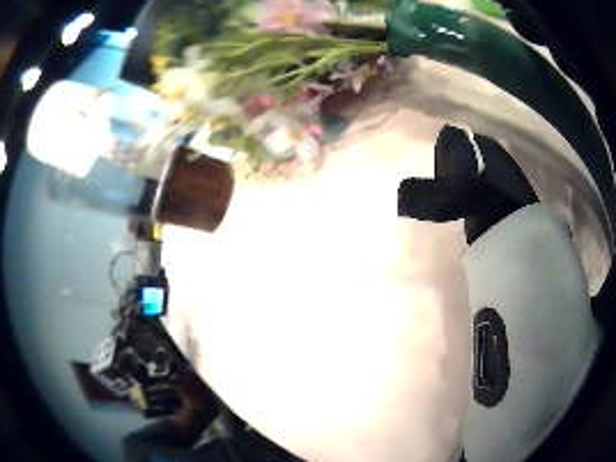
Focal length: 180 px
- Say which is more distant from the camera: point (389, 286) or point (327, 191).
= point (327, 191)
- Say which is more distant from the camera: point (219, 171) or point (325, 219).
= point (219, 171)
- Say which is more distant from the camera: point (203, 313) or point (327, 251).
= point (203, 313)
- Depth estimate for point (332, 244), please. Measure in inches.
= 4.7
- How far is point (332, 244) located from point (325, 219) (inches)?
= 0.8
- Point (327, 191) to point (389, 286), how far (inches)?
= 3.1
